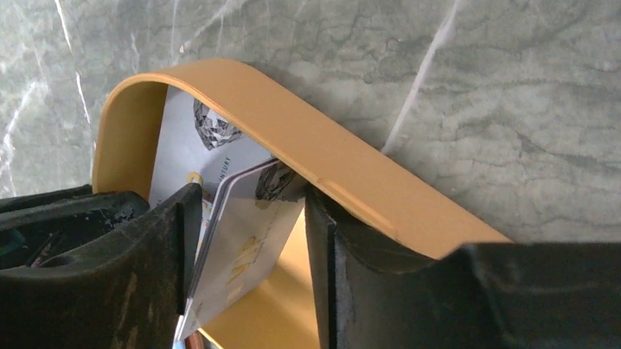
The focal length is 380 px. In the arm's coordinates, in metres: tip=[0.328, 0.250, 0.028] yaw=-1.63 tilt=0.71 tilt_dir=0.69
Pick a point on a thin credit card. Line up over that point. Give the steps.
Thin credit card: at (257, 208)
Going straight down, the gripper lands at: (279, 174)
Gap right in the picture ≈ 0.014 m (measured parallel to the ground, though from here the point appears left of the landing spot)
Gap up in the picture ≈ 0.007 m (measured parallel to the ground, though from here the point appears below the landing spot)
Picture right, in the arm's axes = (cos(yaw), sin(yaw)) = (cos(-1.63), sin(-1.63)) = (-0.059, -0.998)
Picture up, in the arm's axes = (-sin(yaw), cos(yaw)) = (0.998, -0.059)
Move = gap right × picture right + gap up × picture up = 0.014 × (-0.059, -0.998) + 0.007 × (0.998, -0.059) = (0.006, -0.014) m
Target = tip + move = (0.328, 0.250) + (0.006, -0.014) = (0.334, 0.236) m
Length of the move = √(0.006² + (-0.014)²) = 0.015 m
Already lined up (within 0.02 m)? 0.015 < 0.02, so yes
